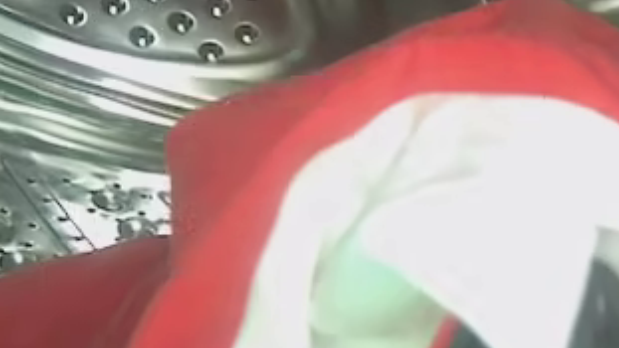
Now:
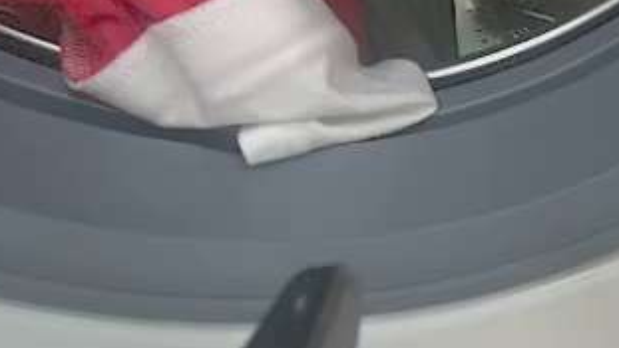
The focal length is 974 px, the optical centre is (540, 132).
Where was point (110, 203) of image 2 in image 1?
out of view
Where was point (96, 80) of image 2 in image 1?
out of view
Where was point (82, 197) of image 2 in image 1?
out of view
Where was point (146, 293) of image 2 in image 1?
out of view
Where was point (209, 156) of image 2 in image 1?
out of view
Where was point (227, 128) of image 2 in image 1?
out of view
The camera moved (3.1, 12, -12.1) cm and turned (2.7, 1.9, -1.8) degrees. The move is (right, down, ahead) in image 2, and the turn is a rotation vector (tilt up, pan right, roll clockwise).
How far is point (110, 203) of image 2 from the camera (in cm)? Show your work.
Match in image 1: out of view, so can't triangulate
Depth ~ 23.4 cm
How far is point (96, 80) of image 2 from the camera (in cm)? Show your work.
Match in image 1: out of view, so can't triangulate
Depth ~ 25.6 cm
